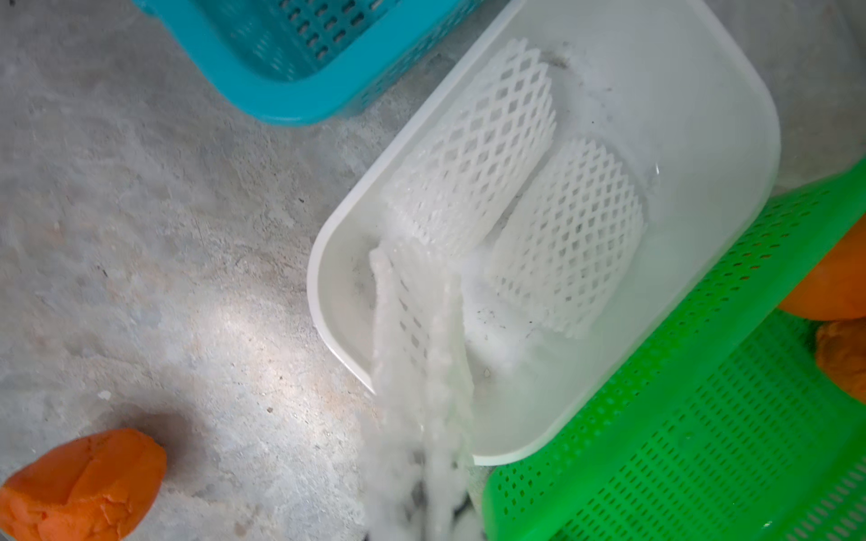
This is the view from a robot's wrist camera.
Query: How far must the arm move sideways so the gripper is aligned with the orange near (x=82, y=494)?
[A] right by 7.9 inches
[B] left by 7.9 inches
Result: [B]
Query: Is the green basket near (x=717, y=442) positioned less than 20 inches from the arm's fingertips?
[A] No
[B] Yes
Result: [B]
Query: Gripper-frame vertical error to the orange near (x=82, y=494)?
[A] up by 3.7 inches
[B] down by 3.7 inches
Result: [B]
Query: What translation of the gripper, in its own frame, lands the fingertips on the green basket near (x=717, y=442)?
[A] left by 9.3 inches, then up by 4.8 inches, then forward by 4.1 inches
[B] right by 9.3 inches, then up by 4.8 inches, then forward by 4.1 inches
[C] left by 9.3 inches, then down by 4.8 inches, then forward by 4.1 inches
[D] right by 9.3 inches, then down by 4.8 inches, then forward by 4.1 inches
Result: [D]
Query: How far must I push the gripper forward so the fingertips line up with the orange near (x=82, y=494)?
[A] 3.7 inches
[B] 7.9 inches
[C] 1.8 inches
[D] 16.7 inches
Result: [C]
